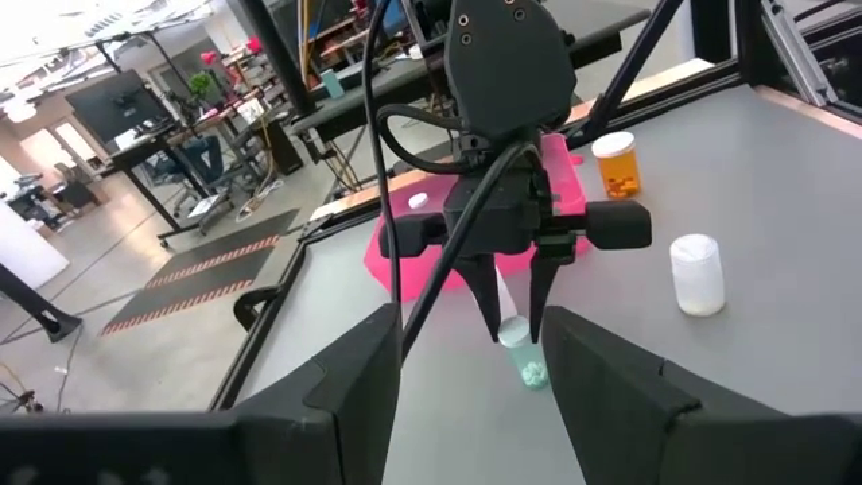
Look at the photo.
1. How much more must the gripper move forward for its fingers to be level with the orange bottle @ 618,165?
38.7 cm
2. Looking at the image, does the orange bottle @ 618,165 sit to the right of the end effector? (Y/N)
Y
